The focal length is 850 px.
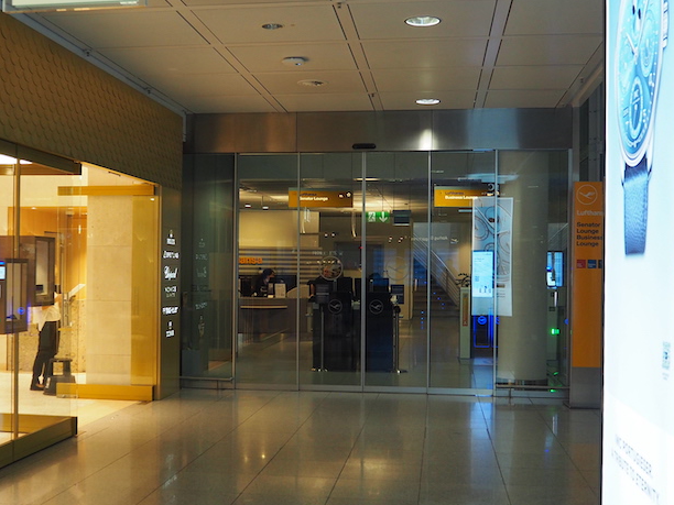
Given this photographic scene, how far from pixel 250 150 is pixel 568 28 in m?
5.48

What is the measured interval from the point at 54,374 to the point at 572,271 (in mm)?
6288

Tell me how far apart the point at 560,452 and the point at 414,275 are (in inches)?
175

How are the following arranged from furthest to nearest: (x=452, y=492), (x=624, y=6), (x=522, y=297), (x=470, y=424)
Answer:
(x=522, y=297), (x=470, y=424), (x=452, y=492), (x=624, y=6)

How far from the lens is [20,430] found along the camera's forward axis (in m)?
7.27

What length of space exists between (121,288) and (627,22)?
9.26 metres

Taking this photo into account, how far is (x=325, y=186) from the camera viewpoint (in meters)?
12.3

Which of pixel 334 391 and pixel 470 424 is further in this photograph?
pixel 334 391

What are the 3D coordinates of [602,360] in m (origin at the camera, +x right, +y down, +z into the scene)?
(0.82, 0.34, 2.70)

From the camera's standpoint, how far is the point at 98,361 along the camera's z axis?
36.1 ft

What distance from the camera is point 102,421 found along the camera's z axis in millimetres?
9330

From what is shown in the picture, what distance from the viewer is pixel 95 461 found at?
730 cm

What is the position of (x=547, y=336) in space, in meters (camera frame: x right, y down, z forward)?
(2.87, 1.15, 11.87)

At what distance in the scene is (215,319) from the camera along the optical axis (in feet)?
40.1

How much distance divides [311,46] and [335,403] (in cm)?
479

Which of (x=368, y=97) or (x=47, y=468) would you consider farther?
(x=368, y=97)

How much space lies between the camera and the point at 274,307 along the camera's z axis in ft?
40.3

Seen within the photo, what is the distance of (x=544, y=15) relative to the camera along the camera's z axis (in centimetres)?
744

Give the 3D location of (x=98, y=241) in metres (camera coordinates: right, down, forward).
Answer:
(-3.11, -0.14, 10.96)

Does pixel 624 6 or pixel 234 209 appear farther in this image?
pixel 234 209

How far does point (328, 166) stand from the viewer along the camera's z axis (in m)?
12.3

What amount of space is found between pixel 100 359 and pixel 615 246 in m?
9.45

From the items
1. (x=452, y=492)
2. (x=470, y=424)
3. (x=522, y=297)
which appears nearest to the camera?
(x=452, y=492)
